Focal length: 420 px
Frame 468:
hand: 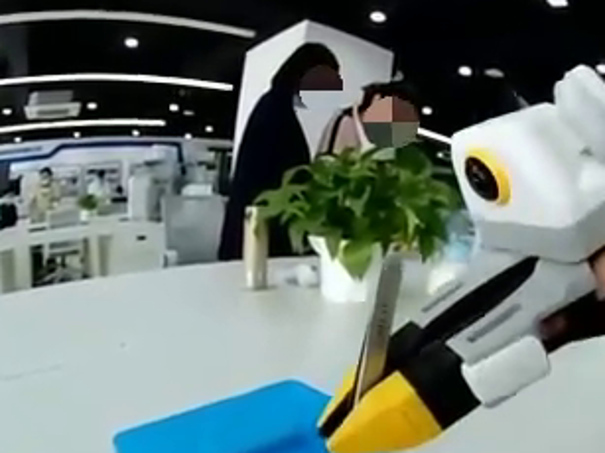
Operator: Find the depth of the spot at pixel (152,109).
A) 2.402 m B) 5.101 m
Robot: B
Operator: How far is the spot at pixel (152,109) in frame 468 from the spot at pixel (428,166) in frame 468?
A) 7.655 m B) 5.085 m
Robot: B
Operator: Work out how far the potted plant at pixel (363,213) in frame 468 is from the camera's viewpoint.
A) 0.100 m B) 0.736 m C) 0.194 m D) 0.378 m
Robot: B
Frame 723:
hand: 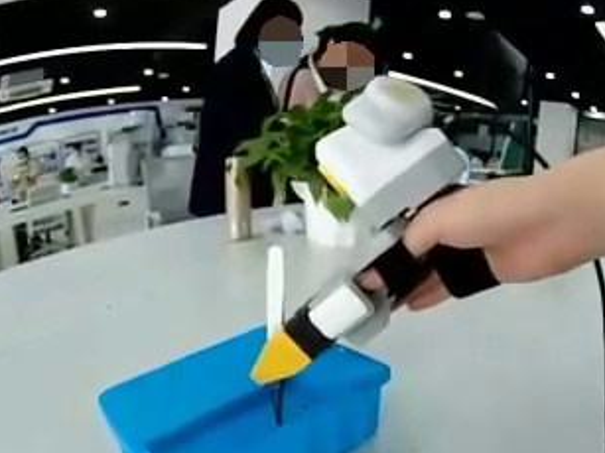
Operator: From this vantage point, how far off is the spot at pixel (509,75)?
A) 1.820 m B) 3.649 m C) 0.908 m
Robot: A
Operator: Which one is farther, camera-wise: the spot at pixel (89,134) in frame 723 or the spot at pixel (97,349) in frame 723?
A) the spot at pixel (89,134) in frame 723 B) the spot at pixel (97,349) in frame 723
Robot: A
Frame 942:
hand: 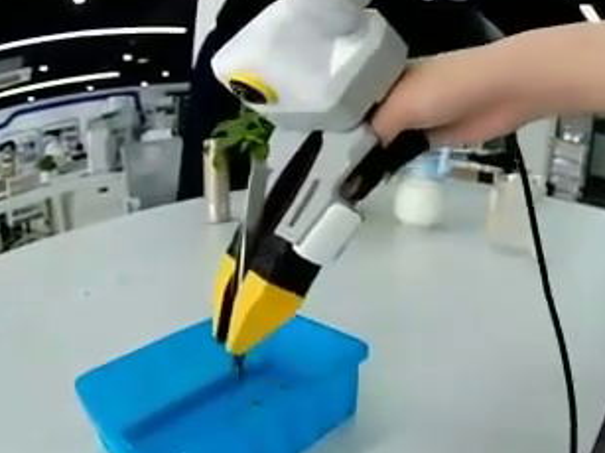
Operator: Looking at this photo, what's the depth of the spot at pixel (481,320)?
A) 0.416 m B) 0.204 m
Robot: A
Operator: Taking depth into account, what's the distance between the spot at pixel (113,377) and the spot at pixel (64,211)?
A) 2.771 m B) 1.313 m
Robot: A
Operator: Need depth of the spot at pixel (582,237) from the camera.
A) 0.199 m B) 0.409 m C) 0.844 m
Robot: C
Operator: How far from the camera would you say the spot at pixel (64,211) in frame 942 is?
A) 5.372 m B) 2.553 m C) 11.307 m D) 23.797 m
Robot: B
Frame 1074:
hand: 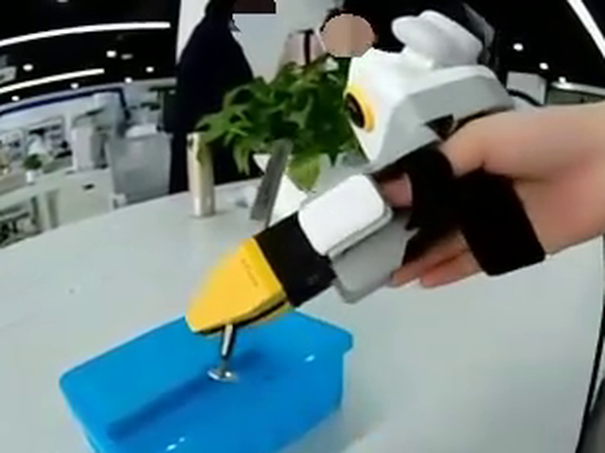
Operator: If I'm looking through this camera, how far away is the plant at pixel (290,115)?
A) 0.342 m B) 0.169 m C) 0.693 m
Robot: C
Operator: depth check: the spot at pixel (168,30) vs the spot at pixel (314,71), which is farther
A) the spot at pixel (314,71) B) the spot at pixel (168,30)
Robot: B
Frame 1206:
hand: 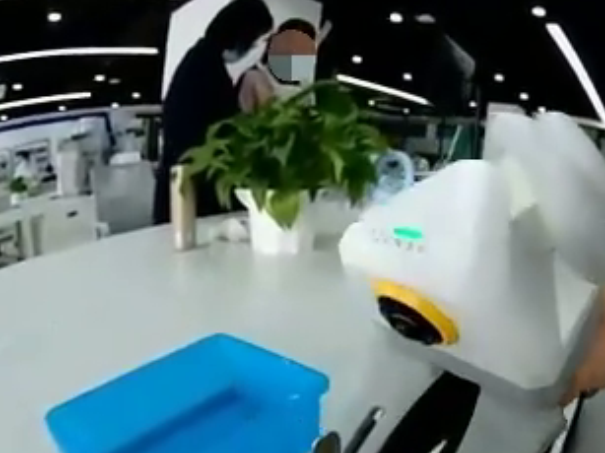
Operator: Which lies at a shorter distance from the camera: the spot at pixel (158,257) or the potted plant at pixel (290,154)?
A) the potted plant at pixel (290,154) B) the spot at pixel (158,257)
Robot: A
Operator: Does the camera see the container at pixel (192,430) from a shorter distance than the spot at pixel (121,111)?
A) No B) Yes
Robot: B
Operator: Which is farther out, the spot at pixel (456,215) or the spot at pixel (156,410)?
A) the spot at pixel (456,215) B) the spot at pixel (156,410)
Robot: B
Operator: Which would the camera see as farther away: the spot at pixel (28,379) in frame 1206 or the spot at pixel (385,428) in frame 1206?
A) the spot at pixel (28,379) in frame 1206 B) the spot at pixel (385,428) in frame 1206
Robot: A
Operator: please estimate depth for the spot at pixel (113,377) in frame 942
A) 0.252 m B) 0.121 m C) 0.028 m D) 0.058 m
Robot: A
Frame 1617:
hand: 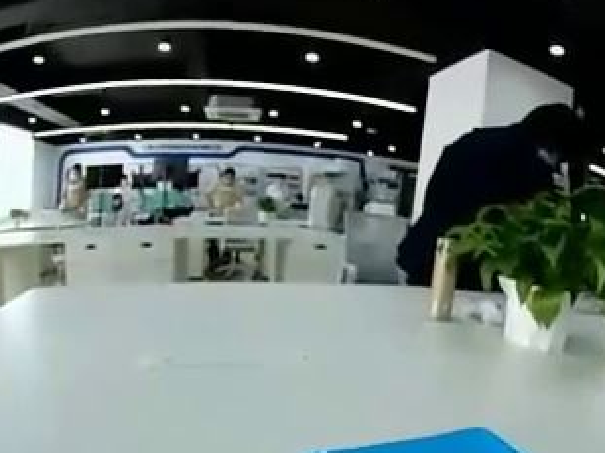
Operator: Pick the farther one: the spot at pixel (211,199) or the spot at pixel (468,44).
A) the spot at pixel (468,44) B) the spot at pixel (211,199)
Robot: B
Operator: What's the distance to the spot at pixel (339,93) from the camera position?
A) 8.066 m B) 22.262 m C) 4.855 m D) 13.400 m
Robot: C
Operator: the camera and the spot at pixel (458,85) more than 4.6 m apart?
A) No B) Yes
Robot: A
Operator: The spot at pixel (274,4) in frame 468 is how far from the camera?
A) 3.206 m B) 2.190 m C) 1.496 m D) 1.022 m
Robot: A
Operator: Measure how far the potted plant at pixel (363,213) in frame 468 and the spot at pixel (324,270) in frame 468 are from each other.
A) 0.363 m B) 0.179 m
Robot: B
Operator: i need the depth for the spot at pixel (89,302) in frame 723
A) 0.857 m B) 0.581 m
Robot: B
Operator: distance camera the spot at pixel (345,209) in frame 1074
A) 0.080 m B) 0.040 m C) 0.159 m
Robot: C
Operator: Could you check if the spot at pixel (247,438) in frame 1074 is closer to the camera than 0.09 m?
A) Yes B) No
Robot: B
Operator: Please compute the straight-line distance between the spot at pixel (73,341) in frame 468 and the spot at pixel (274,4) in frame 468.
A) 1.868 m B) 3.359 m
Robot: B
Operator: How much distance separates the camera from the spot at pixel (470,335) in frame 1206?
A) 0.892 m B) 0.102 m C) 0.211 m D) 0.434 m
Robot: B
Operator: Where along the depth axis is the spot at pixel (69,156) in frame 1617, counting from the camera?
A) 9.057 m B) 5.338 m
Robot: B
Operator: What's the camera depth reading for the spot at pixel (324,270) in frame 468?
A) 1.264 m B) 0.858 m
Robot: B
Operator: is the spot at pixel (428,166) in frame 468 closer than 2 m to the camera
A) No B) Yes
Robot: B
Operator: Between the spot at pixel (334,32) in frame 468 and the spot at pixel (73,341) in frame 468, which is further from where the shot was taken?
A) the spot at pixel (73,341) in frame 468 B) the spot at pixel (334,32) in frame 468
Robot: B
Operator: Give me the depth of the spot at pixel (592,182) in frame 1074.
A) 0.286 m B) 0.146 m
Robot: B
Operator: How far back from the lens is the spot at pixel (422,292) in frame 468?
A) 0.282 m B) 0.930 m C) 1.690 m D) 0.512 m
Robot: B
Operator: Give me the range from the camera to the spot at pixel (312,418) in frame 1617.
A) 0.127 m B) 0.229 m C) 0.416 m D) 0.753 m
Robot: C
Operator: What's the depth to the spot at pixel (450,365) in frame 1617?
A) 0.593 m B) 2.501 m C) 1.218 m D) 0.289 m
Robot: A
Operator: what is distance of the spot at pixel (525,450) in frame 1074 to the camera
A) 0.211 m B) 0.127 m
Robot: A
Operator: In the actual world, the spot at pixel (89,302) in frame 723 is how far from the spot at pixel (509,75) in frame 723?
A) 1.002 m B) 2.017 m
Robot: B
